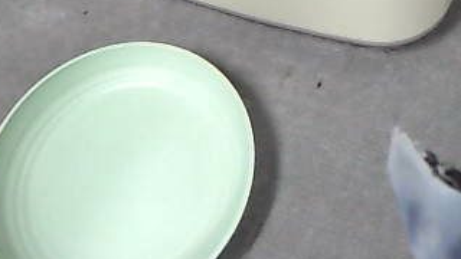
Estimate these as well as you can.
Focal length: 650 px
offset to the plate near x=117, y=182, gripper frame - left: 3.9 centimetres, down: 19.1 centimetres, forward: 27.4 centimetres
